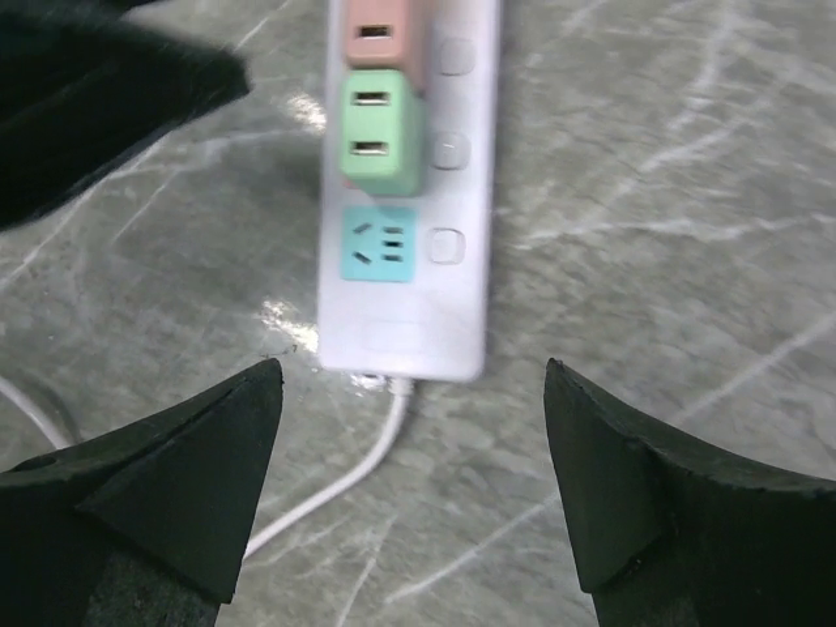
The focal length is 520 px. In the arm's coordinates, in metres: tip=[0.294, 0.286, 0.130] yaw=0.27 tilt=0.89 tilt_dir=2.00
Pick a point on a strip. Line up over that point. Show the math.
Strip: at (405, 333)
Going straight down, the gripper lands at: (452, 351)
Offset right in the image ≈ -0.022 m
Offset up in the image ≈ 0.008 m
Image right, in the arm's axes = (cos(yaw), sin(yaw)) = (cos(0.27), sin(0.27)) = (0.964, 0.267)
Image up, in the arm's axes = (-sin(yaw), cos(yaw)) = (-0.267, 0.964)
Move = offset right · image right + offset up · image up = -0.022 · (0.964, 0.267) + 0.008 · (-0.267, 0.964) = (-0.023, 0.002) m
New position = tip + move = (0.294, 0.286) + (-0.023, 0.002) = (0.271, 0.288) m
Distance to move = √((-0.023)² + 0.002²) = 0.023 m
Lined up before moving (within 0.02 m)? 0.023 ≥ 0.02, so no
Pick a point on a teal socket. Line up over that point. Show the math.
Teal socket: at (379, 246)
Going straight down, the gripper lands at: (452, 351)
Offset right in the image ≈ -0.033 m
Offset up in the image ≈ 0.049 m
Image right, in the arm's axes = (cos(yaw), sin(yaw)) = (cos(0.27), sin(0.27)) = (0.964, 0.267)
Image up, in the arm's axes = (-sin(yaw), cos(yaw)) = (-0.267, 0.964)
Move = offset right · image right + offset up · image up = -0.033 · (0.964, 0.267) + 0.049 · (-0.267, 0.964) = (-0.045, 0.038) m
New position = tip + move = (0.294, 0.286) + (-0.045, 0.038) = (0.249, 0.324) m
Distance to move = √((-0.045)² + 0.038²) = 0.059 m
Lined up before moving (within 0.02 m)? 0.059 ≥ 0.02, so no
